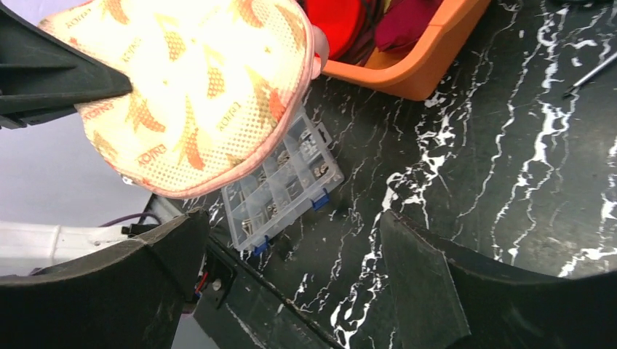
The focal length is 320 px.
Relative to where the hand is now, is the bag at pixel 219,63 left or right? The bag at pixel 219,63? left.
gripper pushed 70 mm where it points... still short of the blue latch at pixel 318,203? yes
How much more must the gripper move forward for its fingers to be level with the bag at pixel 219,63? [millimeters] Still 111 mm.
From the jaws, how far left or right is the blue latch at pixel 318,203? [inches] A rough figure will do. Around 1 in right.
